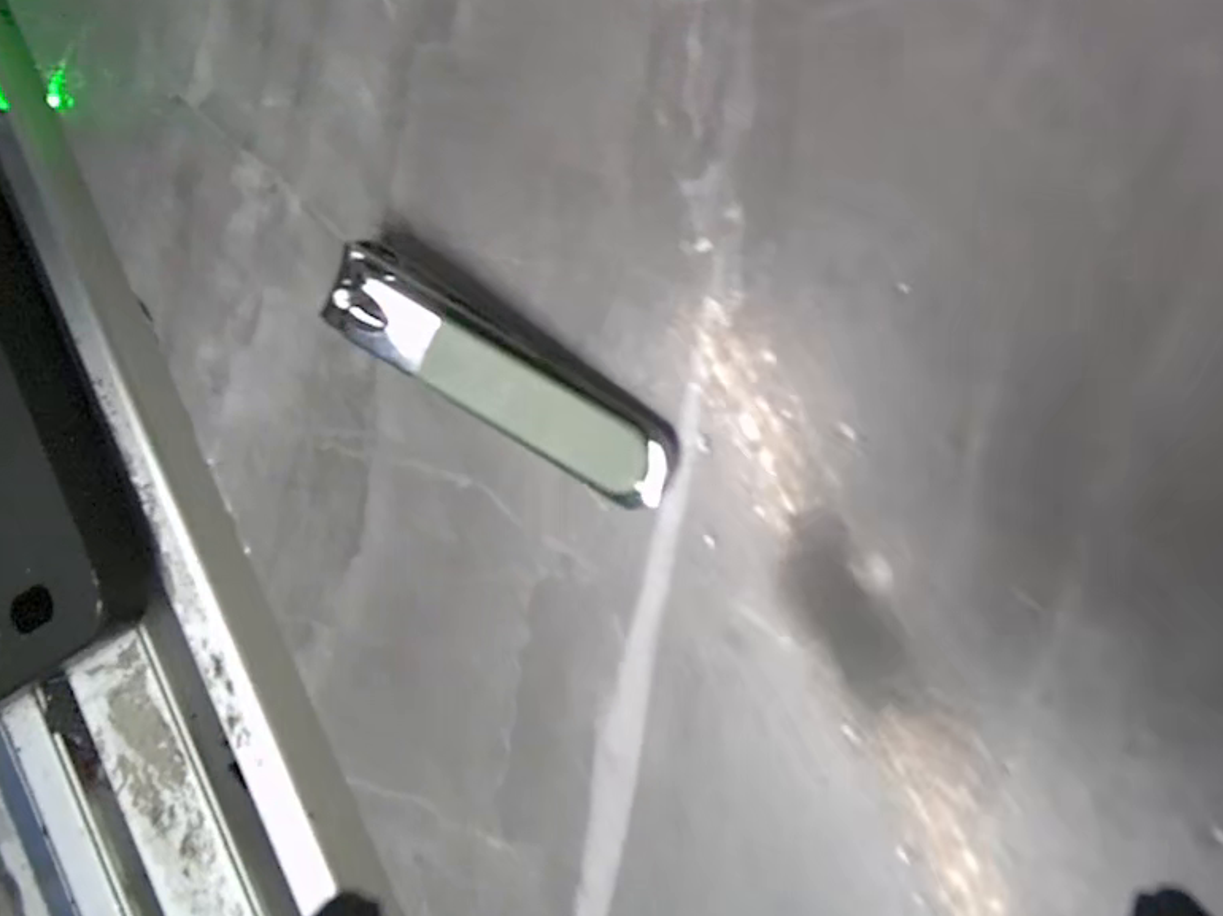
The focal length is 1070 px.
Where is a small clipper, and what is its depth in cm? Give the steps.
Pixel: (405, 319)
Edges: (338, 277), (669, 476)
Apparent size = sqrt((669 - 338)**2 + (476 - 277)**2) = 386 px
Real size ~ 5.5 cm
Distance = focal length * real size / apparent size = 1070 * 5.5 / 386 = 15.2 cm
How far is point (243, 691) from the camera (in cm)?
17.9
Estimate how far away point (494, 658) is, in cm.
16.3
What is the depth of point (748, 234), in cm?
14.3
